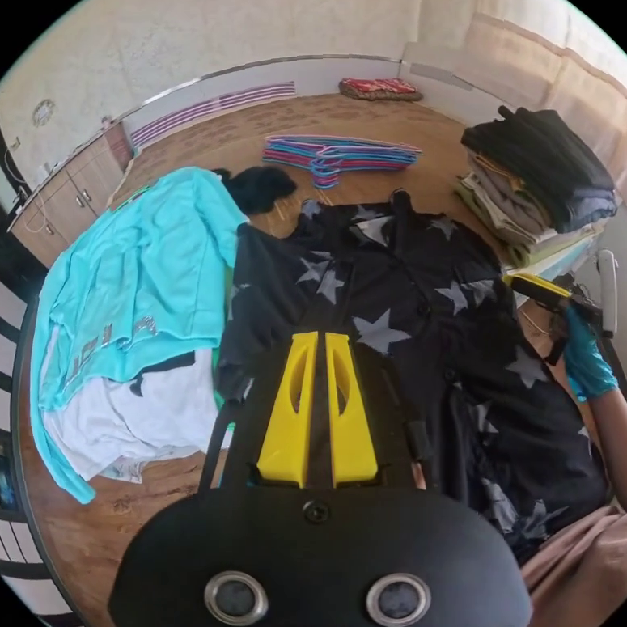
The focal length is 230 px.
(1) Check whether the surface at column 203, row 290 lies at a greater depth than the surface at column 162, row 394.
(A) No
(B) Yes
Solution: (B)
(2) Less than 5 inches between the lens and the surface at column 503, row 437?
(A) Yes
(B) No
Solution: (B)
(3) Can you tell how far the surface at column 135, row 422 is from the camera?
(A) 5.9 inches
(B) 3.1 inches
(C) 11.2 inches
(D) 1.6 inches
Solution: (C)
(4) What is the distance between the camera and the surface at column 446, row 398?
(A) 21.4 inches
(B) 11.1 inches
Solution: (B)
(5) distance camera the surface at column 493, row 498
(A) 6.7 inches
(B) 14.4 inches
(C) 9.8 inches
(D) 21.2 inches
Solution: (A)
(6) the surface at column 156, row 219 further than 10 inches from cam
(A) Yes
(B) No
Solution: (A)
